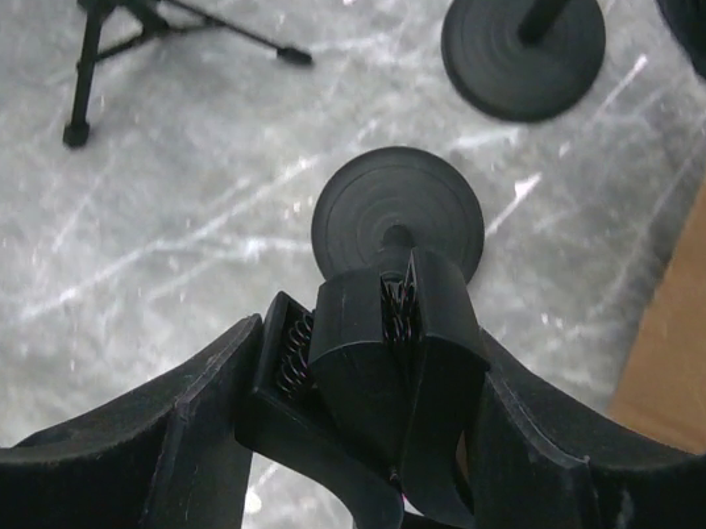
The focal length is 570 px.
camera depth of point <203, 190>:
39.4cm.
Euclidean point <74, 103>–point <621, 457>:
38.9cm.
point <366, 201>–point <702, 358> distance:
21.6cm.
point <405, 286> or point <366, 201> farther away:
Point <366, 201>.
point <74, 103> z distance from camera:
36.9cm.
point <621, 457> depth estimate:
6.3cm.
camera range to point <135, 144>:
39.5cm.
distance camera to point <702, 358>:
27.2cm.
